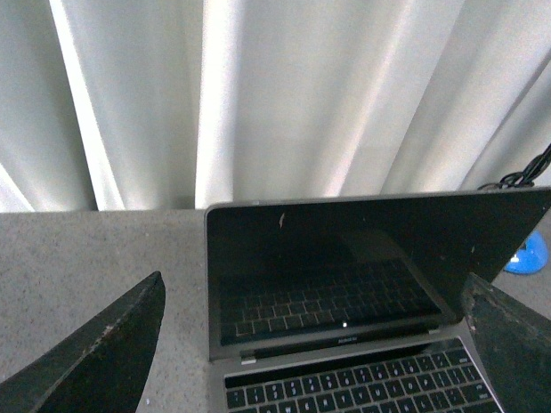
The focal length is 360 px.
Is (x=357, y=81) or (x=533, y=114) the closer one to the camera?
(x=357, y=81)

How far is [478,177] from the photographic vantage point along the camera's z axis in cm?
60.2

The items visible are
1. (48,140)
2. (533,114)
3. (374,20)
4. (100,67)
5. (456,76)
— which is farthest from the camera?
(533,114)

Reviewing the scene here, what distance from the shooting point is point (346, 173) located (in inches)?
20.10

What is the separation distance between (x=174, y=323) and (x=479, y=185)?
546mm

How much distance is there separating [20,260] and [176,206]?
0.668ft

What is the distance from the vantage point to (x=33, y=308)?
1.240 ft

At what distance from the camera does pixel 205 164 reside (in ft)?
1.49

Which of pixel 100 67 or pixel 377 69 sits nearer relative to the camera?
pixel 100 67

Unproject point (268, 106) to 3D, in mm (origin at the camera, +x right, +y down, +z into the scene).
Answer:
(-9, -124, 441)

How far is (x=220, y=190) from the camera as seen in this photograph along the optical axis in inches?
19.43

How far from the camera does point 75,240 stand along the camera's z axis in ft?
1.48

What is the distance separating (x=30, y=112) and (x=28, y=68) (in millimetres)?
47

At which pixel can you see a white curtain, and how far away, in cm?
[286,91], 43.2 cm

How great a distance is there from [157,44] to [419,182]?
0.44 metres

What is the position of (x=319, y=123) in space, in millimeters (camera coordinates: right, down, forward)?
(58, -111, 477)

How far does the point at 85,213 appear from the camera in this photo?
485 mm

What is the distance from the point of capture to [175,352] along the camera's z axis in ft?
1.20
